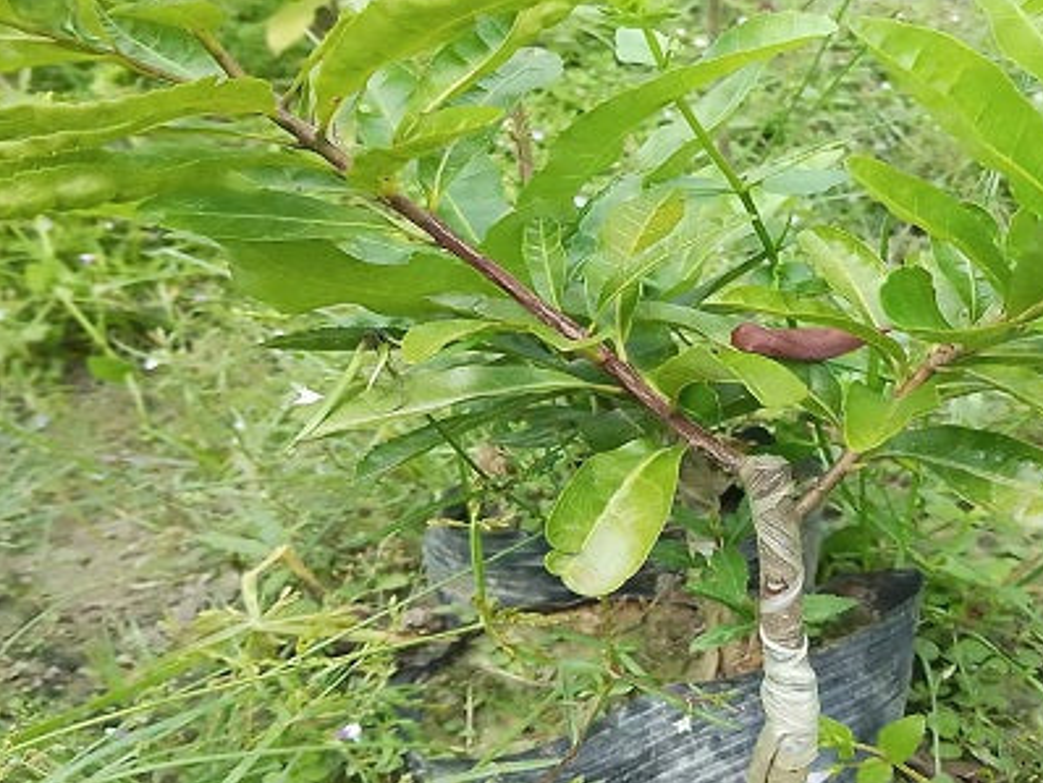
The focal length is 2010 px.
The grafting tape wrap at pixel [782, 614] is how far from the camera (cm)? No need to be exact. 75cm
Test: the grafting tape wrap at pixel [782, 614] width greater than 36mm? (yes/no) No
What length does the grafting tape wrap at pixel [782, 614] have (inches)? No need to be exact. 5in
